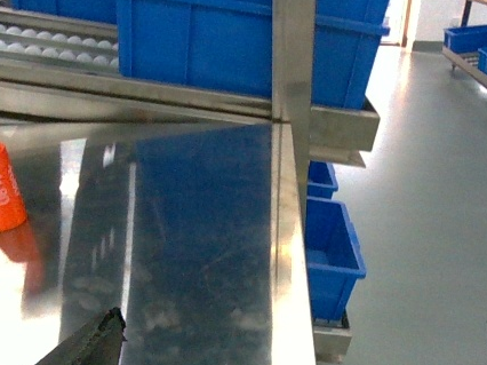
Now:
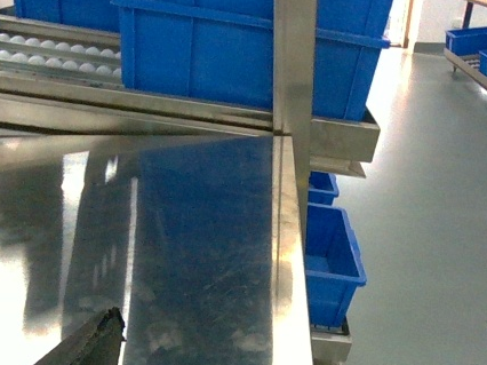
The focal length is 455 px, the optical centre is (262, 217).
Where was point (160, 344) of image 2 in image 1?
[157, 323]
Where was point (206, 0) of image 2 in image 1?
out of view
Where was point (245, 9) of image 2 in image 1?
out of view
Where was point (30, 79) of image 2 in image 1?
[26, 67]
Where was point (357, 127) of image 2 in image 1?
[356, 116]
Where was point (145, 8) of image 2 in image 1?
out of view
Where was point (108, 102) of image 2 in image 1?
[104, 90]
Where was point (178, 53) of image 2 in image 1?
[176, 40]
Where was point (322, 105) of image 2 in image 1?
[322, 94]
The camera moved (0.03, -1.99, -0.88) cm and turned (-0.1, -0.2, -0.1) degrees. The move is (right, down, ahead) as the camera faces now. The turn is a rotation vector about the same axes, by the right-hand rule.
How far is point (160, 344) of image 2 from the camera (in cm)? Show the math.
Same point in image 1: (157, 323)
Lens distortion: small
Corrected for the turn = (157, 323) rotated by (0.1, 0.2, 0.1) degrees = (159, 322)
Parallax in y = 322 - 344 = -22 px
Pixels from centre = 322 - 217 = 105 px
Depth = (focal length · move down - pixels from centre · move ahead) / parallax = (455 · (-1.99) - 105 · (-0.88)) / (-22) = (-905.45 - (-92.4)) / (-22) = -813.05 / (-22) = 37.0 cm
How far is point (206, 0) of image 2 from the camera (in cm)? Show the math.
Same point in image 1: out of view, so can't triangulate
Depth by eye ≈ 75.9 cm
